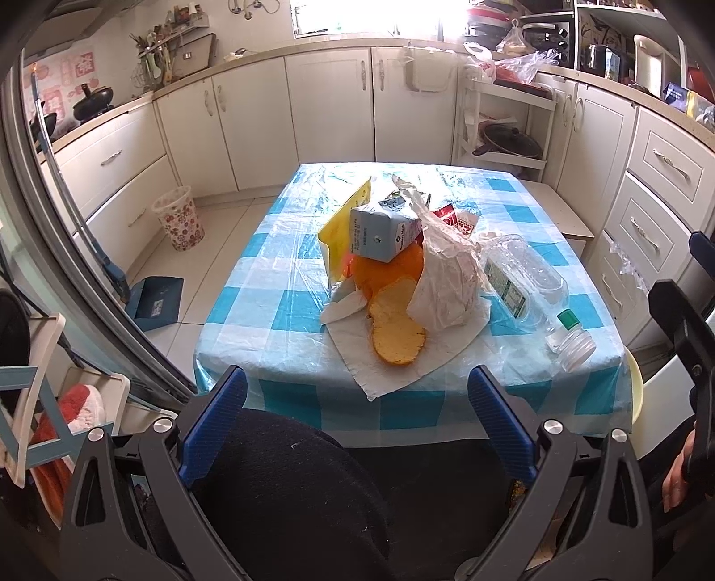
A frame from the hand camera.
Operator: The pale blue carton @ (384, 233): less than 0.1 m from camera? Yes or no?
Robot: no
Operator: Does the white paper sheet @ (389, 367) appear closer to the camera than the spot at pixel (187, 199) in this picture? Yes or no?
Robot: yes
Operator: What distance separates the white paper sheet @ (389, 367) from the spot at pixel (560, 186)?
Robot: 1.086 m
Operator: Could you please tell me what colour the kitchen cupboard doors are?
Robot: The kitchen cupboard doors are white.
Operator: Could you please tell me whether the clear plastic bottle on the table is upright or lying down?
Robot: Lying down
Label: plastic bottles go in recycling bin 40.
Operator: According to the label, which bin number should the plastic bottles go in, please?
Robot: Bin 40
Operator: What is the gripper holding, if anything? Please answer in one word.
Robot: Nothing
